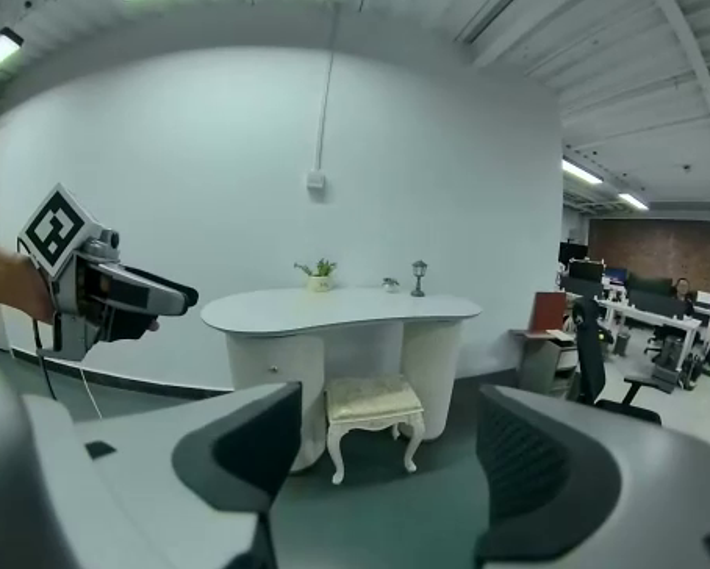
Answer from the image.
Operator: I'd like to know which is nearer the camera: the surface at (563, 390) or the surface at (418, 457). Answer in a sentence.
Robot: It looks like the surface at (418, 457) is nearer.
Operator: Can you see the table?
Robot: Yes
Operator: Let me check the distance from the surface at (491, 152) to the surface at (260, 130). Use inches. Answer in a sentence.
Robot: I'd say 59.2 in.
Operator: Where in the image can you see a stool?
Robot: (376, 411)
